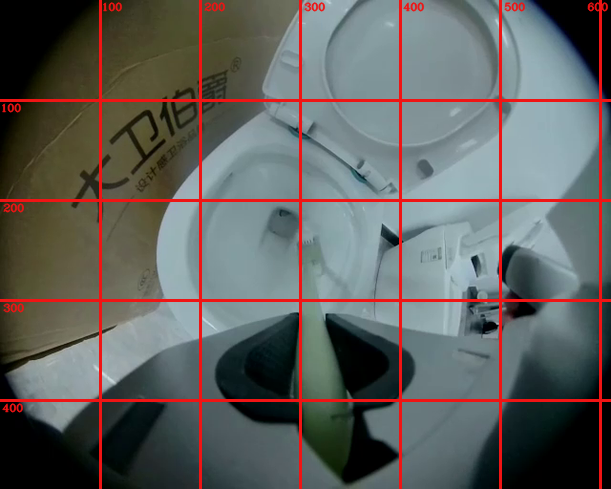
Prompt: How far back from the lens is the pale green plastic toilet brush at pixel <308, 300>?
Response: The pale green plastic toilet brush at pixel <308, 300> sits about 12.8 centimeters away.

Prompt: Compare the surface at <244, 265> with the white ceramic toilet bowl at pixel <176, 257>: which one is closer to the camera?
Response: The white ceramic toilet bowl at pixel <176, 257> is closer.

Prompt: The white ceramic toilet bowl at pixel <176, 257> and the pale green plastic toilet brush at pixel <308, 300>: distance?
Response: Around 16.2 centimeters.

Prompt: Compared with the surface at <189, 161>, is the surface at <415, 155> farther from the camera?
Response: No

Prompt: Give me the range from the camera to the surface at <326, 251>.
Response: Approximately 35.0 centimeters.

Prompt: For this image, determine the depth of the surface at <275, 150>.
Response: I'd estimate 24.6 centimeters.

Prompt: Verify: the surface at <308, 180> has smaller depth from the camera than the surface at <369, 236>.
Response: No

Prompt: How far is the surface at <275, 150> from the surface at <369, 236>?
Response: My estimate is 25.5 centimeters.

